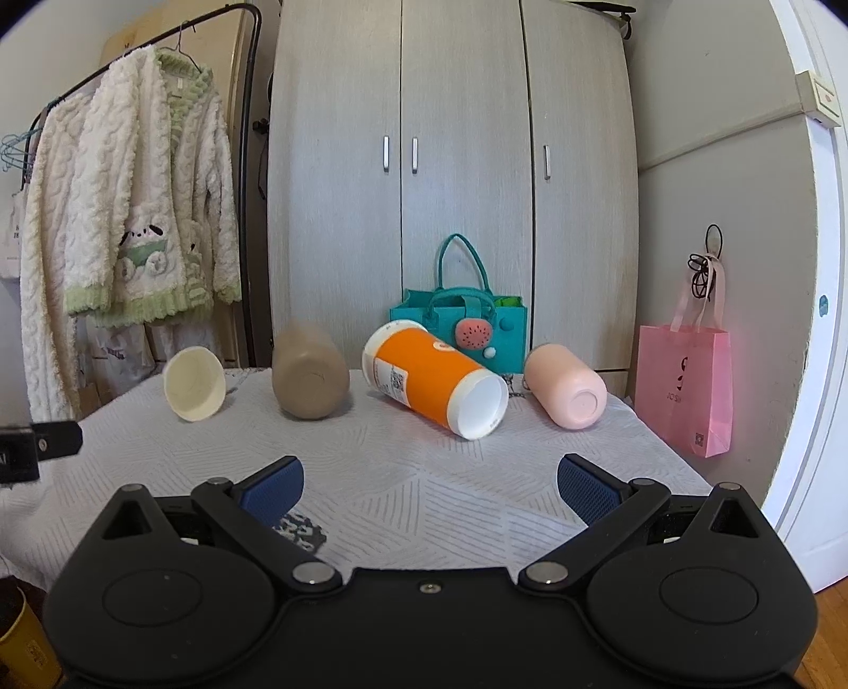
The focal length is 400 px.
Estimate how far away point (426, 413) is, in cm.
34.2
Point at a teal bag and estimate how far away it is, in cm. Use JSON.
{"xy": [487, 324], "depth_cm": 80.3}
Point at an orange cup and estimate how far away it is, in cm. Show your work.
Pixel: (407, 364)
Opposite edges: (416, 411), (453, 347)
Apparent span = √((453 − 416)² + (411 − 347)²) = 74 px
Actual span ≈ 6.5 cm
Distance = focal length × actual span / apparent span = 400 × 6.5 / 74 = 35.1 cm
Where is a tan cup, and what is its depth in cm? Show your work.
Pixel: (310, 376)
Opposite edges: (272, 371), (349, 371)
Apparent span = 349 − 272 = 77 px
Actual span ≈ 7.0 cm
Distance = focal length × actual span / apparent span = 400 × 7.0 / 77 = 36.4 cm
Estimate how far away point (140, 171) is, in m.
0.550
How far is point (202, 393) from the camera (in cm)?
35.8
